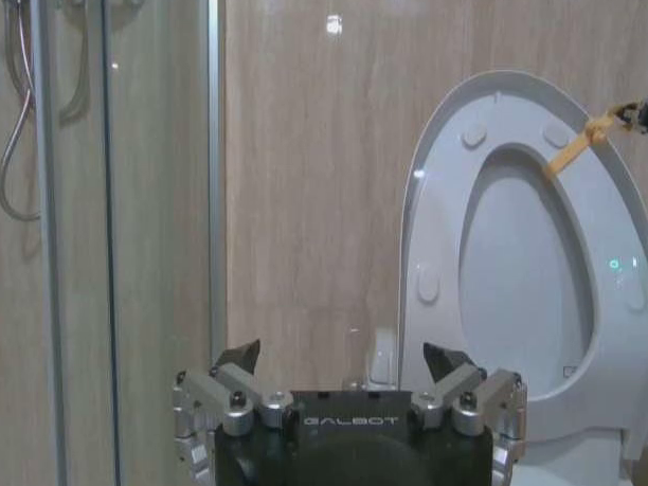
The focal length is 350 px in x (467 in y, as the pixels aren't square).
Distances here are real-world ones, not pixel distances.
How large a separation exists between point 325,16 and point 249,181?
33.2cm

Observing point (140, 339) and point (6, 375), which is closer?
point (140, 339)

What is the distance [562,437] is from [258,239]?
1.991 ft

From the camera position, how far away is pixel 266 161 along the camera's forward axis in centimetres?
78.4

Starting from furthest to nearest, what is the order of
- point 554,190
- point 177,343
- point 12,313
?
point 12,313
point 177,343
point 554,190

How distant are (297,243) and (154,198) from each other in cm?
31.2

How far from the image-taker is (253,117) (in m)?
0.787

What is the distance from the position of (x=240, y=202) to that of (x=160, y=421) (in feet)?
1.207

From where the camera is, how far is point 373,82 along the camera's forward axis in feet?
2.534

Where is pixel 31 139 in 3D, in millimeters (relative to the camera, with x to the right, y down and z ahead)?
(-685, -182, 805)

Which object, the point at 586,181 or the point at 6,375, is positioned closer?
the point at 586,181

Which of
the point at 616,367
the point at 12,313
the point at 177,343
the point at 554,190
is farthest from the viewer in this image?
the point at 12,313

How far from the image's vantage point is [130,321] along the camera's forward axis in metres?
0.512

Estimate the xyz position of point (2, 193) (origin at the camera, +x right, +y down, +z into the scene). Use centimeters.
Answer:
(-76.1, -8.8, 81.6)

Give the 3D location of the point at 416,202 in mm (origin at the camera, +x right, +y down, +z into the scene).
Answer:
(141, -46, 524)

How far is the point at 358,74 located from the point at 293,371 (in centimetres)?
52.1

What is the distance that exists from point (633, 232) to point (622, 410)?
18.3cm

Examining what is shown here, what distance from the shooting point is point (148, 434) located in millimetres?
595

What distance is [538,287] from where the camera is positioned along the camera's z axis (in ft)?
1.746

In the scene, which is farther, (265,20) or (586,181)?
(265,20)

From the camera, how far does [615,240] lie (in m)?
0.471

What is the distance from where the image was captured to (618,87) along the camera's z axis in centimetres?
72.8

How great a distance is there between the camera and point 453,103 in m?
0.559
